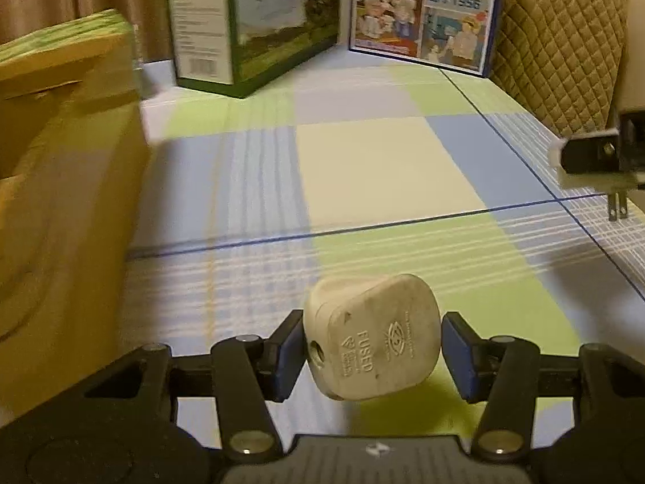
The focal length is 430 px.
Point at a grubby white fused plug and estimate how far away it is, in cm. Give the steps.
Location: (373, 343)
Edges: (370, 276), (374, 398)
Apparent size = √((374 - 370)² + (398 - 276)²) = 122 px
Real size ≈ 4.1 cm
Depth = focal length · real size / apparent size = 430 · 4.1 / 122 = 14.5 cm
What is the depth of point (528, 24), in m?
0.67
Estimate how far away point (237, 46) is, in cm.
45.0
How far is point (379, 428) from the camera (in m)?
0.20
